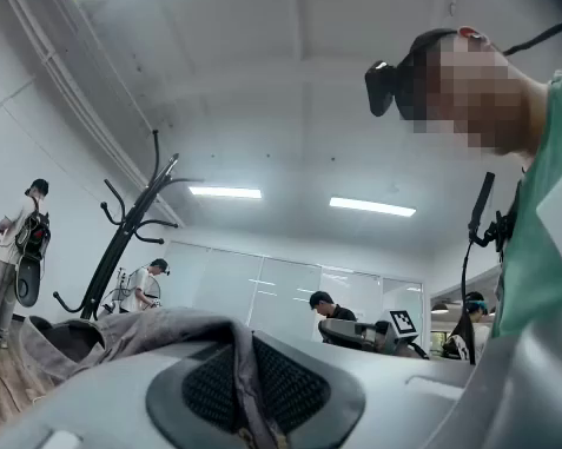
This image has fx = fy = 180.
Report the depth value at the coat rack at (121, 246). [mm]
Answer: 453 mm
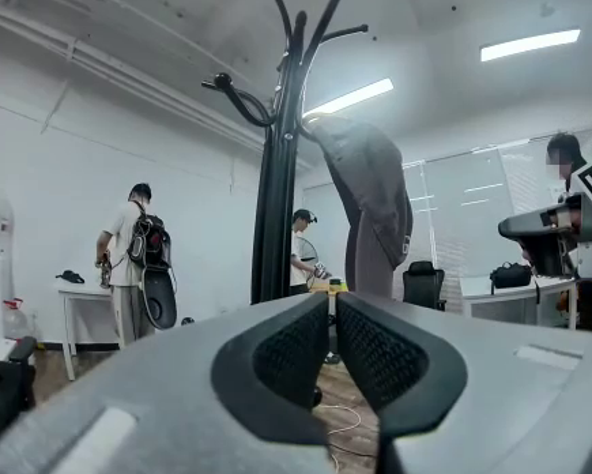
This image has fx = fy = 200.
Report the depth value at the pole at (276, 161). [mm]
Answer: 297 mm
